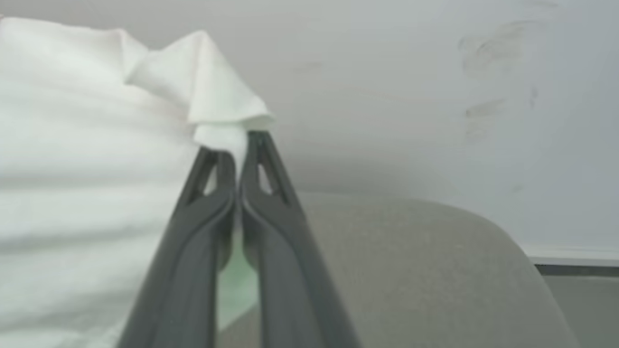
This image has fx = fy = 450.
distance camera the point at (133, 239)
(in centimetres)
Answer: ~12.3 cm
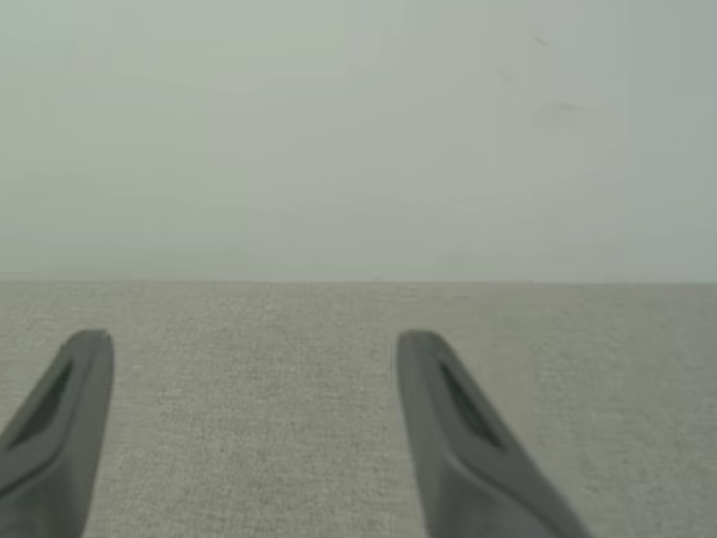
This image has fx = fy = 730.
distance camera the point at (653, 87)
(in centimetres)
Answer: ~58.3 cm
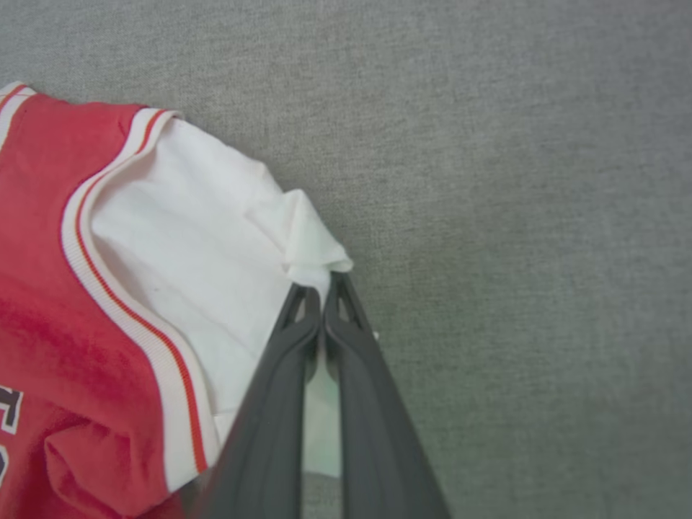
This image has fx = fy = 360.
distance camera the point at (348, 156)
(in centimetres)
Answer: ~13.7 cm
